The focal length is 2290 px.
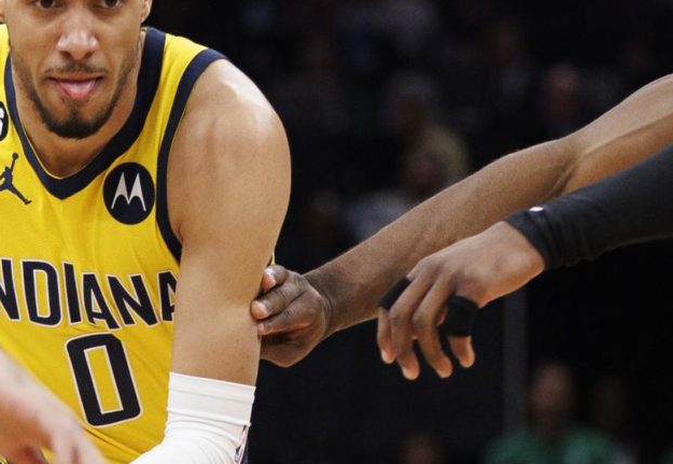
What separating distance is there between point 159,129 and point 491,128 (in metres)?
8.47

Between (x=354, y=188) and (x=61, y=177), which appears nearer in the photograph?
(x=61, y=177)

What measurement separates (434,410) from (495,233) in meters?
8.70

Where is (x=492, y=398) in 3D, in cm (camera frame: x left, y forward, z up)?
(-84, 1229, -90)

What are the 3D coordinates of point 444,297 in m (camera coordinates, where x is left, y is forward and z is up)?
(-0.16, 3.48, -0.10)

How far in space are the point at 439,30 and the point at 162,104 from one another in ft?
33.4

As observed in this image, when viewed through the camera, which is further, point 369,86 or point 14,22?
point 369,86

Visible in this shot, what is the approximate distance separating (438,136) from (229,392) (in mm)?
8378

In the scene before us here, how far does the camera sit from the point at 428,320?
3.50 metres

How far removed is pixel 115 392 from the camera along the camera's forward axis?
4.54 meters

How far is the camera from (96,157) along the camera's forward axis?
4534mm

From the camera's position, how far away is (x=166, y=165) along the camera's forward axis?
14.7 ft

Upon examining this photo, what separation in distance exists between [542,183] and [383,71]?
9.34 metres

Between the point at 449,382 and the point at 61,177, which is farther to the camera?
the point at 449,382

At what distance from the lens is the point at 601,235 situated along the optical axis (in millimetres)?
3407

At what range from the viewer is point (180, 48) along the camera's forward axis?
464 cm

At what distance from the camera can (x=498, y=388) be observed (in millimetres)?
12279

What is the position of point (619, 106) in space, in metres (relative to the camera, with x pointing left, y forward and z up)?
(-0.58, 4.65, 0.26)

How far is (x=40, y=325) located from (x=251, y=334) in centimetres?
46

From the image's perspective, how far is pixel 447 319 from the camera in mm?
3510

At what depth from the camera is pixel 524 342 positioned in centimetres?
1253
